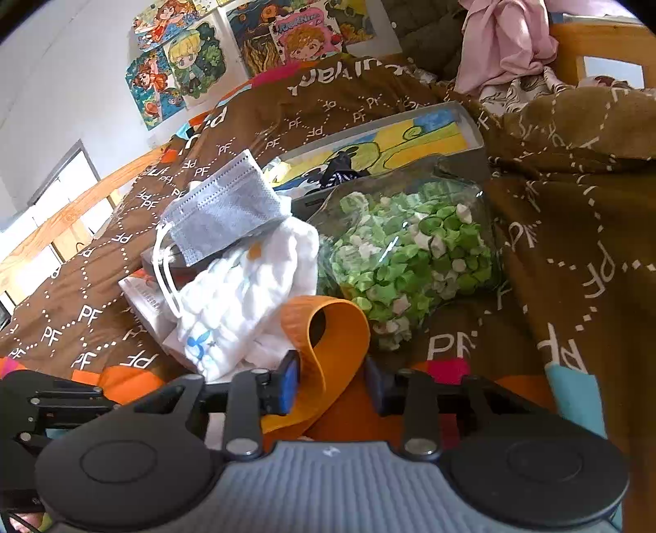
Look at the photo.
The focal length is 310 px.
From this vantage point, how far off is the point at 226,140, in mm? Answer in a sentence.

Measured from the camera, the point at 226,140 is 643 millimeters away.

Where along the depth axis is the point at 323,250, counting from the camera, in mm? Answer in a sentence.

The camera sees the point at 323,250 at a depth of 196 millimeters.

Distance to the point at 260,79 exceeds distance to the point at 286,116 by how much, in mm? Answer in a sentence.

Along the optical axis, the point at 260,79 is offset behind the point at 286,116 by 98 millimeters.

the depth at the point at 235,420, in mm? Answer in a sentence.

Looking through the camera, the point at 235,420 is about 65 millimeters away.

